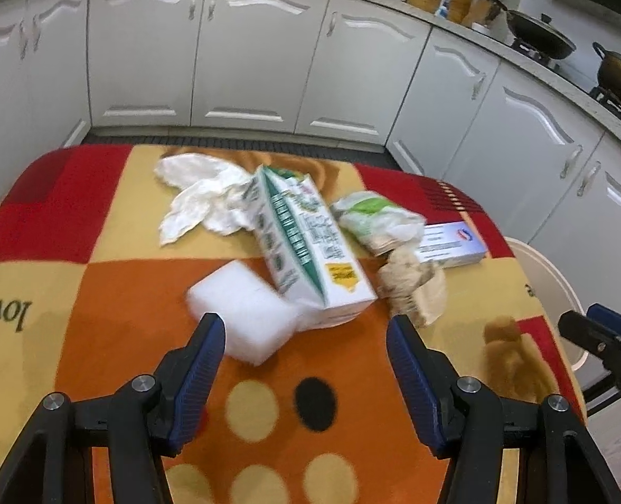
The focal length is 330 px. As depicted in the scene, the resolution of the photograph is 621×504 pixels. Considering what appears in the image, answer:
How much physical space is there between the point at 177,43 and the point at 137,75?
0.21 m

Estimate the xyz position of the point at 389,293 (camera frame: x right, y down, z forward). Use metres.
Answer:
(0.059, 0.031, 0.236)

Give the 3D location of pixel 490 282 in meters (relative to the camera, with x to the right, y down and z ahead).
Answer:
(0.187, 0.032, 0.301)

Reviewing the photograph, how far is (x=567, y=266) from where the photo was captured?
654 millimetres

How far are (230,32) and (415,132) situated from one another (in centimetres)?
87.1

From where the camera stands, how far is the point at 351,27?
3.464ft

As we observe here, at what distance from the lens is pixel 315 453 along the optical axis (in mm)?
161

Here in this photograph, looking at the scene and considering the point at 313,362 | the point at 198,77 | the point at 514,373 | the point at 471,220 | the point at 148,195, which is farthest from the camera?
the point at 198,77

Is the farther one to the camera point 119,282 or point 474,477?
point 119,282

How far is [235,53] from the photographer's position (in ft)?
3.46

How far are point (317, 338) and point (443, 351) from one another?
0.10 metres

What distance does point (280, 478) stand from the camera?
14.6cm

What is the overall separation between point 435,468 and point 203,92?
1.36m

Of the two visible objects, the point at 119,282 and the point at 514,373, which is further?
the point at 514,373

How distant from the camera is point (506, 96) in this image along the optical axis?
0.80 meters

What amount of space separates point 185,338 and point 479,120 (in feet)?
3.63

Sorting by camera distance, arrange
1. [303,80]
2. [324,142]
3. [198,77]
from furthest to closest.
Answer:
[324,142] → [303,80] → [198,77]

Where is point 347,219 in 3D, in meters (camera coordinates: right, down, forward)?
(0.032, -0.028, 0.281)

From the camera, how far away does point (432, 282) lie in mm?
214

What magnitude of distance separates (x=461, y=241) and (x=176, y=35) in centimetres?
120.1

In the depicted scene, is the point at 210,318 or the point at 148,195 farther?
the point at 148,195

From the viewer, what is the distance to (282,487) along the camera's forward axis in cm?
14.2

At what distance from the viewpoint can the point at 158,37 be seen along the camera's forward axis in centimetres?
91.7
